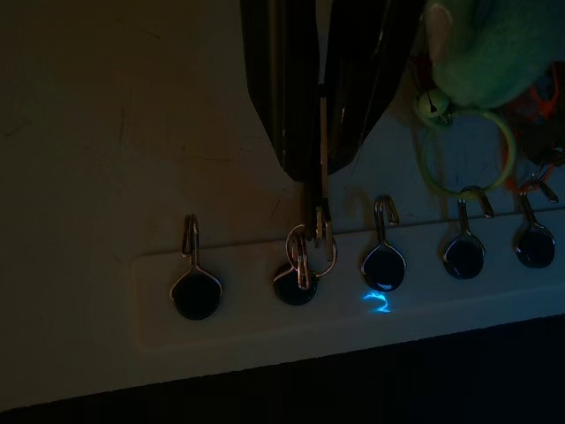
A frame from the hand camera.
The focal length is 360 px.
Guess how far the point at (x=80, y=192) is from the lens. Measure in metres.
approx. 0.133 metres
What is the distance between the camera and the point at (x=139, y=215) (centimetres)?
approx. 13.6 centimetres
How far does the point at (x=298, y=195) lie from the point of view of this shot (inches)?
approx. 5.6 inches
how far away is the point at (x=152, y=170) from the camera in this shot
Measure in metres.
approx. 0.137 metres
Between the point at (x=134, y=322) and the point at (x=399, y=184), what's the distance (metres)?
approx. 0.119 metres
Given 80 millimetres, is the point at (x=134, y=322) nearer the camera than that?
no
